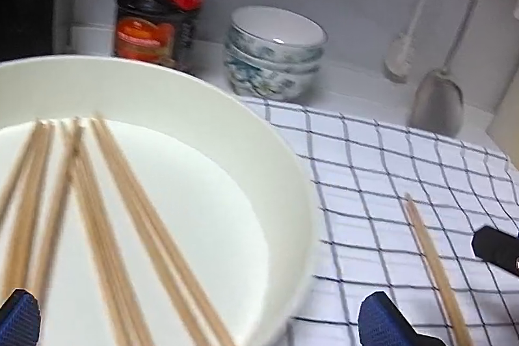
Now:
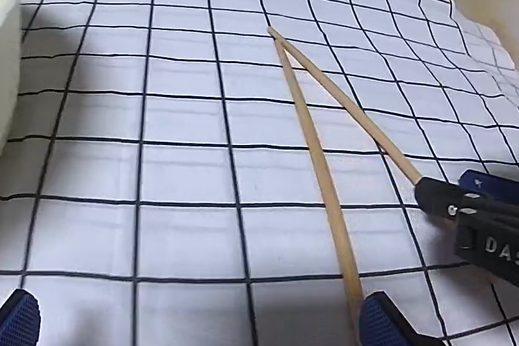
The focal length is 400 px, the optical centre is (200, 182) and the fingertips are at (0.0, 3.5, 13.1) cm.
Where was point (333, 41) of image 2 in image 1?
[433, 200]
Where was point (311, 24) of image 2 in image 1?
[417, 184]
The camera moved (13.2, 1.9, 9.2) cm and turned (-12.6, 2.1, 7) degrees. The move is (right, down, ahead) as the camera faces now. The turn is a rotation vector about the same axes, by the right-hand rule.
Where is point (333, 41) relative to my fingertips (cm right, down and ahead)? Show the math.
In image 1: (433, 200)
Lens distortion: too large to triangulate
Depth by eye ≈ 30.2 cm
Right of the camera ≈ 11.0 cm
Down from the camera ≈ -11.6 cm
From the fingertips = (right, down, depth) - fingertips = (11.0, -11.6, 30.2) - (0.0, 3.5, 13.1) = (11.0, -15.1, 17.1) cm
Between the fingers? no
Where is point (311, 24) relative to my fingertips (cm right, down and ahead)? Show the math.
In image 1: (417, 184)
Lens distortion: too large to triangulate
Depth by eye ≈ 31.6 cm
Right of the camera ≈ 9.6 cm
Down from the camera ≈ -13.6 cm
From the fingertips = (right, down, depth) - fingertips = (9.6, -13.6, 31.6) - (0.0, 3.5, 13.1) = (9.6, -17.1, 18.5) cm
Between the fingers? no
